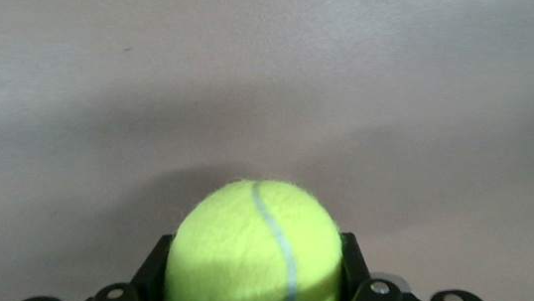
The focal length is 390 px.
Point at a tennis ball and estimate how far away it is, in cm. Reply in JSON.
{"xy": [253, 277], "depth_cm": 11.1}
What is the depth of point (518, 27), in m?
0.228
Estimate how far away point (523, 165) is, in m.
0.238
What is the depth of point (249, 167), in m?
0.231
